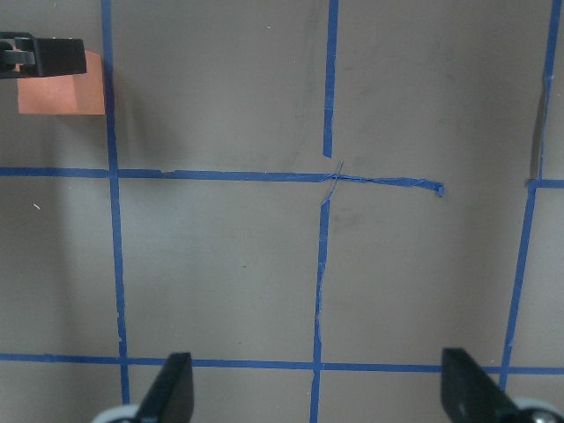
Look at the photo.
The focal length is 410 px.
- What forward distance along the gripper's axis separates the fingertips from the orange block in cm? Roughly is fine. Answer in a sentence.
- Along the gripper's pointing direction, the orange block lies ahead of the fingertips by 25cm.
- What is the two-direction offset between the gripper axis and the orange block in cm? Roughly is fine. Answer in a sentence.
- The horizontal and vertical correction to target the orange block is 22cm left and 15cm up.
